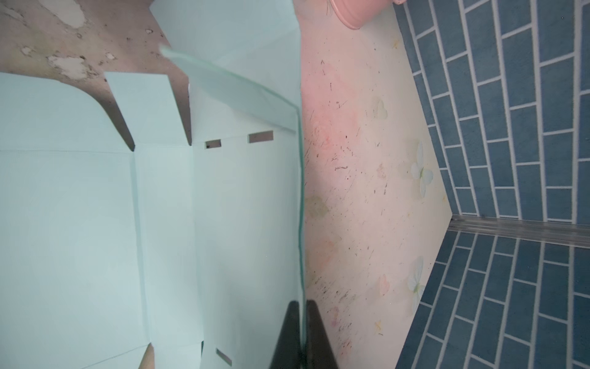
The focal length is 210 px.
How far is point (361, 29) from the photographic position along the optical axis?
33.7 cm

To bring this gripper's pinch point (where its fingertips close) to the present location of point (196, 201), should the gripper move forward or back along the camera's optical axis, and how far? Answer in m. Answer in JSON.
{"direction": "forward", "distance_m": 0.069}

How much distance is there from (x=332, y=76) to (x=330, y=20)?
0.072 meters

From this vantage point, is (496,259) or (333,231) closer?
(333,231)

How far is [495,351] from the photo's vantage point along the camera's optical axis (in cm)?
40.5

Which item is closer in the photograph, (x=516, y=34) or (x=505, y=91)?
(x=516, y=34)

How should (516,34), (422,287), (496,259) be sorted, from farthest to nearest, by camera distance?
(496,259) > (422,287) > (516,34)

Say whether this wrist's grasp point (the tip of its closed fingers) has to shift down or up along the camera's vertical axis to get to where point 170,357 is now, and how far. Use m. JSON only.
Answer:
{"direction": "down", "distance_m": 0.072}

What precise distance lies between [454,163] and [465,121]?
0.114 meters

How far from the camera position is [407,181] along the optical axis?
1.437 feet

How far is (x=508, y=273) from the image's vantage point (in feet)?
1.607

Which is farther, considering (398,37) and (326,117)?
(398,37)

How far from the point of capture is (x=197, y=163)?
0.521 feet

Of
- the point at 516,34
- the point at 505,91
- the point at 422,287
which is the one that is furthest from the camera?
the point at 422,287

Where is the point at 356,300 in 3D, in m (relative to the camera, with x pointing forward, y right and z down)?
(0.338, 0.091, 0.163)

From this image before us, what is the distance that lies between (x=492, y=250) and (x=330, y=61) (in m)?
0.611

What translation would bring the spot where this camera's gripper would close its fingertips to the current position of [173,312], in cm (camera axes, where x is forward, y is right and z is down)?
(7.1, -10.0, 3.9)

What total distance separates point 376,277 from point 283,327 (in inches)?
13.47

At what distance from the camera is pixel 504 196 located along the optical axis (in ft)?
1.711

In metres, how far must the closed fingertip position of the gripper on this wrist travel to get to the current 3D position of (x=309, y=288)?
0.194

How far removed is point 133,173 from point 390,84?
16.57 inches

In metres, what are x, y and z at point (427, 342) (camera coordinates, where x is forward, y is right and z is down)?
(0.475, 0.291, 0.319)

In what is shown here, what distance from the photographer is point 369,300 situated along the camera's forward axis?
35.9 centimetres

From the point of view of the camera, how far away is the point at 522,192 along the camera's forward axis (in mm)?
490

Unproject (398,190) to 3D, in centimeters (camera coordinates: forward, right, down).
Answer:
(41.6, 19.6, -0.4)

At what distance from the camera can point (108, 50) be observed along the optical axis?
15.4 centimetres

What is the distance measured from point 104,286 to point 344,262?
0.893 ft
